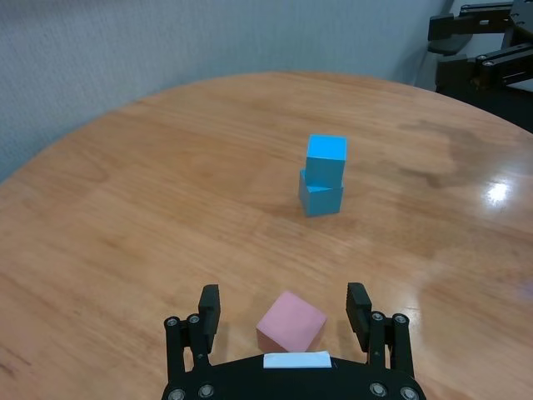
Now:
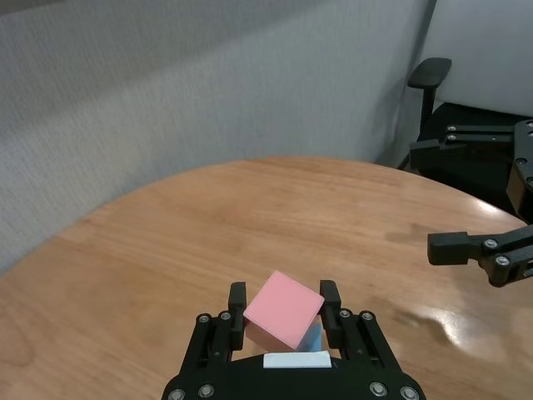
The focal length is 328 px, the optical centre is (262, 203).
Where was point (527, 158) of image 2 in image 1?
[519, 13]
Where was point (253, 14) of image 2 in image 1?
out of view
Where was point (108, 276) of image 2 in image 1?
[163, 135]
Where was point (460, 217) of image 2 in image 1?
[461, 119]
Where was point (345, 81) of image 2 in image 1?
[370, 34]
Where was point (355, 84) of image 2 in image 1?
[379, 40]
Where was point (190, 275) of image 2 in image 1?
[232, 139]
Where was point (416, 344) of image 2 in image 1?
[414, 187]
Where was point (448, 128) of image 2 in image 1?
[462, 7]
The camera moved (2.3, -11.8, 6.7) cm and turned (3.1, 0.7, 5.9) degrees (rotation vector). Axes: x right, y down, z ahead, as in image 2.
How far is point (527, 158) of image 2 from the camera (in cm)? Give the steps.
Same point in image 1: (519, 13)
Lens distortion: small
With the camera's turn undone = (519, 13) rotated by (-3.1, -0.7, -5.9) degrees = (486, 14)
Parallax in y = 14 - 158 = -144 px
Pixels from centre = 14 - 203 = -189 px
Depth = (focal length * move down - pixels from centre * move ahead) / parallax = (328 * (-11.8) - (-189) * 6.7) / (-144) = (-3870.4 - (-1266.3)) / (-144) = -2604.1 / (-144) = 18.1 cm
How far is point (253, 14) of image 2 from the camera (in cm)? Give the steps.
Same point in image 1: out of view, so can't triangulate
Estimated depth ~ 49.1 cm
